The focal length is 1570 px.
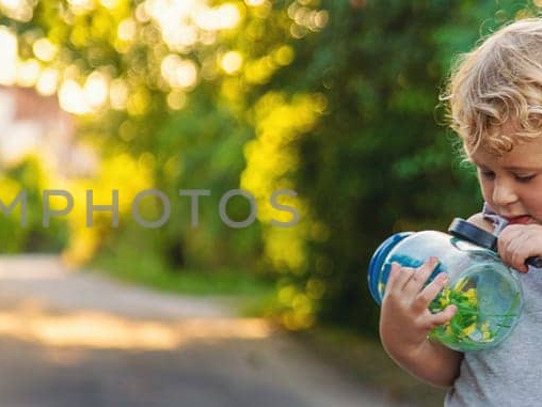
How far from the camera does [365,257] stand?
14.5m

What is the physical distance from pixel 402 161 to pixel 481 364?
7445 mm

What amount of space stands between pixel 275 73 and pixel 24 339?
3.79 metres

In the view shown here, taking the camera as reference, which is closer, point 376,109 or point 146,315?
point 376,109

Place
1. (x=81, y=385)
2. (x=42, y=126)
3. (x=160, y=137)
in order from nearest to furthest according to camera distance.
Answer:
1. (x=81, y=385)
2. (x=160, y=137)
3. (x=42, y=126)

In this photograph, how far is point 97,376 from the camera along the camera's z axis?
454 inches

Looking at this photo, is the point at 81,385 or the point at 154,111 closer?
the point at 81,385

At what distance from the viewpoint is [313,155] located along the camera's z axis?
14.8m

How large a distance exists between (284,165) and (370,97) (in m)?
4.05

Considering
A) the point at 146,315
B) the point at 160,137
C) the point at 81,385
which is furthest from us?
the point at 146,315

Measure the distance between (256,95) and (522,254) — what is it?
1098cm

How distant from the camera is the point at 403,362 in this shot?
2421 mm

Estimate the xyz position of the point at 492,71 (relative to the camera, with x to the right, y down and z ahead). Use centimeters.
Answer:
(30, -18, 220)

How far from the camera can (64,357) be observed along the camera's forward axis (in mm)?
12920

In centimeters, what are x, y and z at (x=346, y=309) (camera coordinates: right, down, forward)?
(70, 99, 1497)

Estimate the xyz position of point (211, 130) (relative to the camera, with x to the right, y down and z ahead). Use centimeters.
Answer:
(-52, -64, 1390)

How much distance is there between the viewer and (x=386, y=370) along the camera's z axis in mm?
12043

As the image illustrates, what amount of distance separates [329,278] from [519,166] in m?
13.3

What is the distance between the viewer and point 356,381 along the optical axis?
11.5 metres

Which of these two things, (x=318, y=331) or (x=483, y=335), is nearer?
(x=483, y=335)

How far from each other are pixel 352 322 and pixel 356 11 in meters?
4.24

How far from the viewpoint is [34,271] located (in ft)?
109

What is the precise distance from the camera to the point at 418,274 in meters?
2.20
